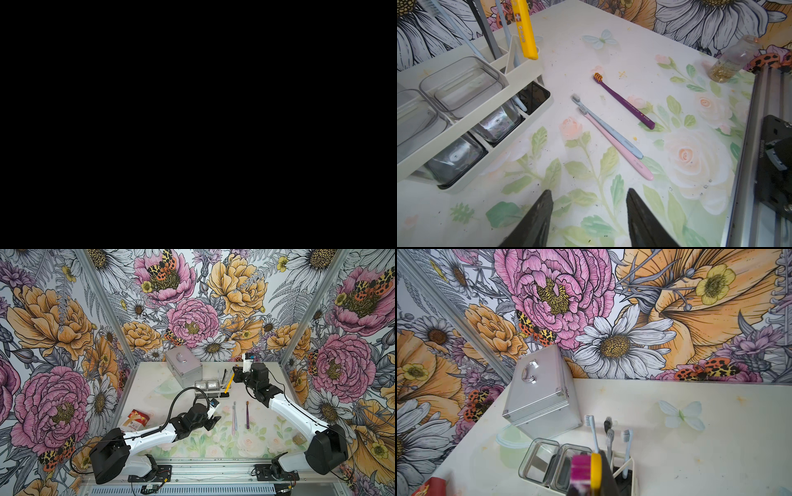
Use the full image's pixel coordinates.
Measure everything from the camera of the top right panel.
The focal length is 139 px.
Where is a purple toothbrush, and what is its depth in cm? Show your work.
Position in the image: (623, 100)
Edge pixels: (595, 75), (654, 127)
Size in pixels = √((654 − 595)² + (127 − 75)²) = 79 px
Real size ≈ 17.7 cm
Distance = focal length × real size ÷ size in pixels = 139 × 17.7 ÷ 79 = 31.1 cm
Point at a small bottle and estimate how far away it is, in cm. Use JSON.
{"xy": [730, 59], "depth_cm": 32.5}
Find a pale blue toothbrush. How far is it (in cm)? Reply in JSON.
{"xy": [606, 125], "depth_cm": 28.2}
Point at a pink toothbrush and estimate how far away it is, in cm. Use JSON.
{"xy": [619, 145], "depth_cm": 26.0}
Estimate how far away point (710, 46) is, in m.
0.47
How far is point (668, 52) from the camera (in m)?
0.43
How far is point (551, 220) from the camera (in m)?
0.20
